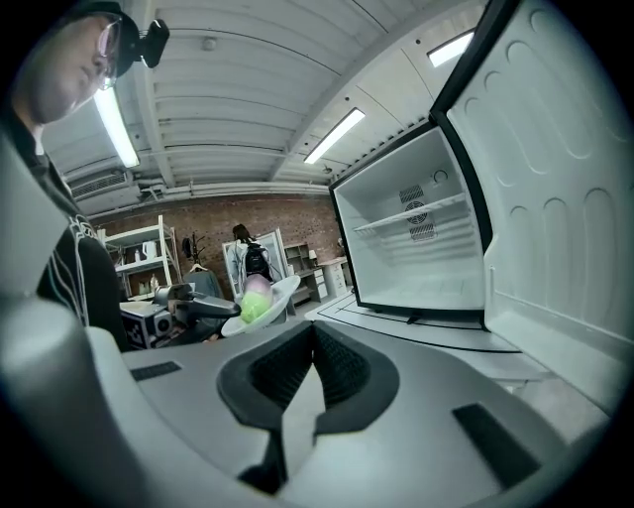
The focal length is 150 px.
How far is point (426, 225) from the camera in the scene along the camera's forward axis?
490 millimetres

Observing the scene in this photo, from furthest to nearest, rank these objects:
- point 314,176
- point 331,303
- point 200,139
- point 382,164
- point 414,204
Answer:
point 314,176 → point 200,139 → point 331,303 → point 414,204 → point 382,164

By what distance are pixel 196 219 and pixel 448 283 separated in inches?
135.08

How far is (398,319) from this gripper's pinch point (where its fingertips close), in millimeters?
454

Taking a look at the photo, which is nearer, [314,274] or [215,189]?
[215,189]

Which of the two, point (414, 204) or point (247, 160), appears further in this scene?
point (247, 160)

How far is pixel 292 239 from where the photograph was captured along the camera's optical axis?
11.599 feet

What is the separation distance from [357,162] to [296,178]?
5.334 feet

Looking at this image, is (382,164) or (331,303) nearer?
(382,164)

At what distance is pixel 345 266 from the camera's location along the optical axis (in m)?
3.853

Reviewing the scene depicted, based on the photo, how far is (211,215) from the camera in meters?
2.551

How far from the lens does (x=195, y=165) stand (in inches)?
79.17

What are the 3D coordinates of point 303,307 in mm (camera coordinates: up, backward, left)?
(-1222, -3163, 285)

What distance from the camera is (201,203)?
2451mm

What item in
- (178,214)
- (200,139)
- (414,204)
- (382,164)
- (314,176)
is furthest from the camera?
(314,176)

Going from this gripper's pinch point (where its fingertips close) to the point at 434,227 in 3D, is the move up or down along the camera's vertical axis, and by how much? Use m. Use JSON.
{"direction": "up", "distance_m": 0.140}

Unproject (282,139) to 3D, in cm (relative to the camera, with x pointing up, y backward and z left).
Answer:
(191.9, -220.1, 58.1)

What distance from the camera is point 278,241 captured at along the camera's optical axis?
2181 mm

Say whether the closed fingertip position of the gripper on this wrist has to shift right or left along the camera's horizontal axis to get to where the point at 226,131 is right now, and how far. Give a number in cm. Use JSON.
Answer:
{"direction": "left", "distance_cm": 130.0}

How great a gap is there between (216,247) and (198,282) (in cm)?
91.1

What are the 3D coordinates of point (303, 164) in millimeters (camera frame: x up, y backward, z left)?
(1975, -3128, 296)

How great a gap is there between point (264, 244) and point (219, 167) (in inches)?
71.51

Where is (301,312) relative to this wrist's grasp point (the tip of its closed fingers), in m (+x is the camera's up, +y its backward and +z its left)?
(-1.175, -2.793, 0.296)

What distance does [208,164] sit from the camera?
213.3 cm

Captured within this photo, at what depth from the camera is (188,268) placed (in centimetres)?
218.7

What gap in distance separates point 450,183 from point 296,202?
143.50 inches

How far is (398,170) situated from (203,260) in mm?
3068
